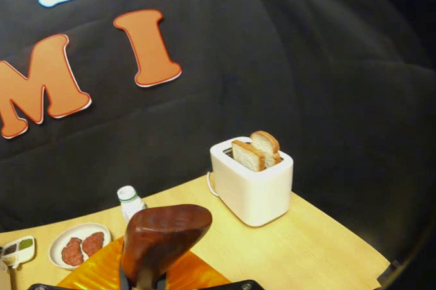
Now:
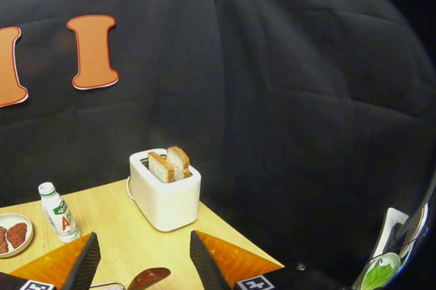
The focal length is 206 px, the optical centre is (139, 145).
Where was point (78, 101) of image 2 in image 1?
[145, 99]
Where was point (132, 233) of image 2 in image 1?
[223, 231]
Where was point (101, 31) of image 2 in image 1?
[151, 25]
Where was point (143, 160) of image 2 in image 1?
[226, 150]
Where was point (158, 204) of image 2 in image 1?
[249, 196]
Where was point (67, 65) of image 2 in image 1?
[125, 64]
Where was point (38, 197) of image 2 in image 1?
[117, 203]
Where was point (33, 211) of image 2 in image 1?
[111, 218]
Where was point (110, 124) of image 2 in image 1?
[183, 119]
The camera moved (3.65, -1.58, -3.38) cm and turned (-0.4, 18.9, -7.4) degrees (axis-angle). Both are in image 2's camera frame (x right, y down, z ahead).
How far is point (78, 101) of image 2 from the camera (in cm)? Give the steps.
In image 1: (145, 99)
Lens distortion: too large to triangulate
Depth by eye ≈ 69.1 cm
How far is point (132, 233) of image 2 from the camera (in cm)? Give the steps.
In image 1: (223, 231)
Lens distortion: too large to triangulate
Depth by eye ≈ 48.4 cm
